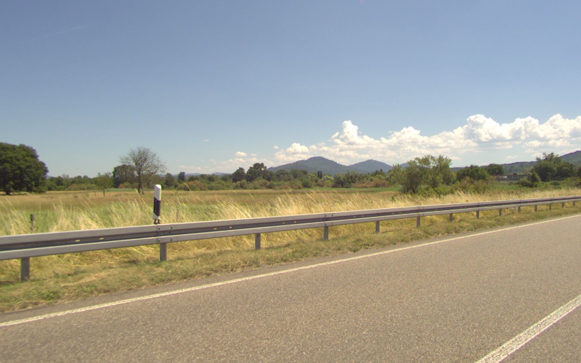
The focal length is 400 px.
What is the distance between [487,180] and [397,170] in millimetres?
13304

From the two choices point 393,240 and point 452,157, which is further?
point 452,157

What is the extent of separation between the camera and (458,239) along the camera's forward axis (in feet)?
33.5

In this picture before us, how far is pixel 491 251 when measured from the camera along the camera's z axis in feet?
28.0

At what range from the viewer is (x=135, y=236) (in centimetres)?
629

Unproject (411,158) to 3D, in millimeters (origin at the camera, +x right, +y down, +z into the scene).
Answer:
(16453, -3046, 55967)

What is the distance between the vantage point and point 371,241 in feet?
30.6

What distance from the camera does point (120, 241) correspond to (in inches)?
242

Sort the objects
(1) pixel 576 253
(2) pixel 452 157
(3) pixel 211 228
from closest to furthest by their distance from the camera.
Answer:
(3) pixel 211 228 → (1) pixel 576 253 → (2) pixel 452 157

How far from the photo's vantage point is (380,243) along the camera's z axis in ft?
30.7

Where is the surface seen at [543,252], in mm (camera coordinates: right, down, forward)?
(5155, 1390, 8455)

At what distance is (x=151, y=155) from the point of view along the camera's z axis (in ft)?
254

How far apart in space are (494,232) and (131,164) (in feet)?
246

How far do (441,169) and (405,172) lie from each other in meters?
4.99

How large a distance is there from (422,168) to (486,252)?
4807cm

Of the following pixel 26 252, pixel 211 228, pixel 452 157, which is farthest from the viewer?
pixel 452 157

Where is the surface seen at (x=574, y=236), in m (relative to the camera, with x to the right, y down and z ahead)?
(7.37, 1.39, 10.81)

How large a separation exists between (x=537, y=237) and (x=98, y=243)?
10.4 metres

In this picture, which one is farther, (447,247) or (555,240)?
(555,240)

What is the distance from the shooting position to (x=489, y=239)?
10329mm

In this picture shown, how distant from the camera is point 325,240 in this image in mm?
9001

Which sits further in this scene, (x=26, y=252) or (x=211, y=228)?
(x=211, y=228)

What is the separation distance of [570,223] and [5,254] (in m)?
15.9
